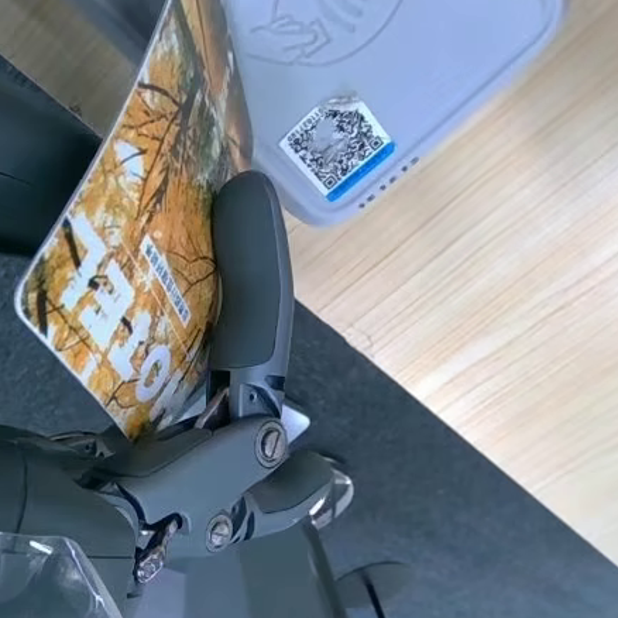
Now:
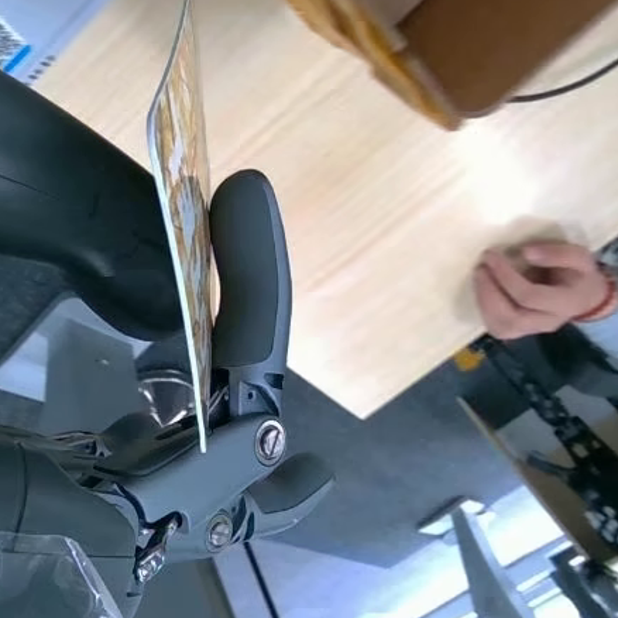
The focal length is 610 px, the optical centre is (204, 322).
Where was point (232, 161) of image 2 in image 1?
[579, 281]
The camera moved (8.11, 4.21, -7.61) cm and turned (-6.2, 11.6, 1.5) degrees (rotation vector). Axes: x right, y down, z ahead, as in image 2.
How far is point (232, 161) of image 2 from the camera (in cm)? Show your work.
Match in image 1: (579, 281)
Lens distortion: small
With the camera's turn undone = (579, 281) rotated by (6.2, -11.6, -1.5) degrees = (427, 213)
Shift in x = 427 - 232 = 195 px
Pixels from centre = 427 - 204 = 223 px
Depth = (focal length · move right - pixels from centre · move ahead) / shift = (610 · 8.11 - 223 · (-7.61)) / 195 = (4947.1 - (-1697.03)) / 195 = 6644.13 / 195 = 34.1 cm
